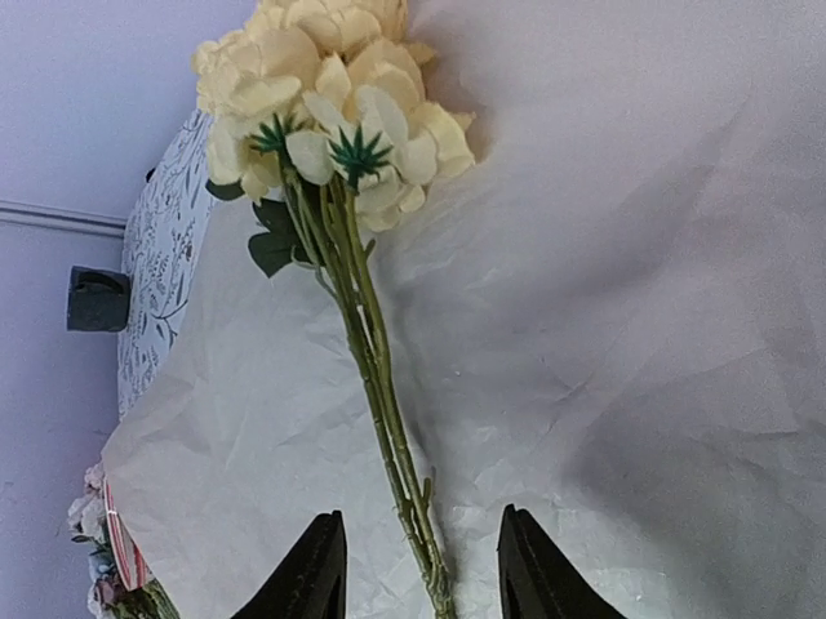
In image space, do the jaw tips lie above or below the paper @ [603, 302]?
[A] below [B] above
[A] below
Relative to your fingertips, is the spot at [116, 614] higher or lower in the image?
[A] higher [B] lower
[B] lower
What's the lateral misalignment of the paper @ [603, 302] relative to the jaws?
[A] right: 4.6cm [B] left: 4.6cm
[A] right: 4.6cm
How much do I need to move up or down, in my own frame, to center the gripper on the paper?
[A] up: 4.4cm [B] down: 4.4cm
[A] up: 4.4cm
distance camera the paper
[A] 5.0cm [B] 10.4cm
[B] 10.4cm
